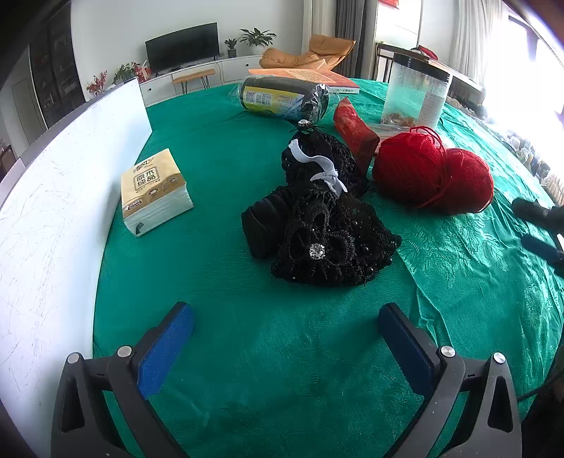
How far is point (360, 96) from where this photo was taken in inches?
13.90

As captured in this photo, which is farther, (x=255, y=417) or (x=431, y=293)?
(x=431, y=293)

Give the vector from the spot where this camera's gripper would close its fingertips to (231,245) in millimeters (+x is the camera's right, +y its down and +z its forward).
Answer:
(-35, -32, 7)

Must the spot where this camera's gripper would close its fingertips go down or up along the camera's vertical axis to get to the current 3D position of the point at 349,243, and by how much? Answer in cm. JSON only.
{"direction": "up", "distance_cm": 3.4}

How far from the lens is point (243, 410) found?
8.0 cm

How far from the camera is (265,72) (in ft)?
1.200

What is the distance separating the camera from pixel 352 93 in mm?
361

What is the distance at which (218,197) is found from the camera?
0.543 ft

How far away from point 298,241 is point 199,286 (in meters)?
0.065

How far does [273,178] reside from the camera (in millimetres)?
180

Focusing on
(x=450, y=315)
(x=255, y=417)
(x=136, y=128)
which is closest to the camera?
(x=255, y=417)

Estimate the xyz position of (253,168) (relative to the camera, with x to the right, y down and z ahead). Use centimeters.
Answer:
(-2.8, -6.6, 18.8)

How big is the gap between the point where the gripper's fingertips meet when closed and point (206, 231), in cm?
7.0

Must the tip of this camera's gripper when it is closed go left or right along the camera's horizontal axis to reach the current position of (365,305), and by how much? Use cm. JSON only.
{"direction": "right", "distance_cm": 4.6}

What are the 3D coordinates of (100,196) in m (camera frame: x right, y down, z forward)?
(-0.160, -0.039, 0.134)

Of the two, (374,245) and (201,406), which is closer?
(201,406)

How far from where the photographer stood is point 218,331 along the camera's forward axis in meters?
0.105

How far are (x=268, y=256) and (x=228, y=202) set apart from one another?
62mm

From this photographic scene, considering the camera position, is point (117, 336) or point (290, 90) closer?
point (117, 336)

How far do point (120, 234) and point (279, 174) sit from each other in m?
0.148

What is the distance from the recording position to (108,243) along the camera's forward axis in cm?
13.8

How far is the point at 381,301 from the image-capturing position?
0.377 ft

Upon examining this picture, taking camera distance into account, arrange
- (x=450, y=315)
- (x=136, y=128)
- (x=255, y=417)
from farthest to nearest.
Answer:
(x=136, y=128) > (x=450, y=315) > (x=255, y=417)

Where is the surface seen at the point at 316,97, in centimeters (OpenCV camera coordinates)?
(3.6, -16.7, 21.0)

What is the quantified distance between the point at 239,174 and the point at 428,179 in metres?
0.156

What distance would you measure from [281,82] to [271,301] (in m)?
0.255

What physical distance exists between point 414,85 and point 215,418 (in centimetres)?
35.8
